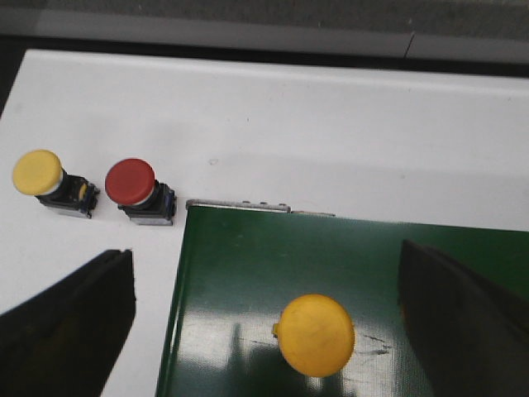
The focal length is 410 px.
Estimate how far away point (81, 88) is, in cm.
43.9
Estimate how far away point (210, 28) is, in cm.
40.5
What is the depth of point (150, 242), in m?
0.371
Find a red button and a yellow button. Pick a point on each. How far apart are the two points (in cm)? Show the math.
Red button: pixel (129, 182), depth ~ 31.1 cm
Yellow button: pixel (37, 173), depth ~ 31.8 cm
Gap in the image plane ~ 7.3 cm
Depth gap = 31.8 - 31.1 = 0.7 cm
Distance = sqrt(gap in the image plane**2 + depth gap**2) = sqrt(7.3**2 + 0.7**2) = 7.3 cm
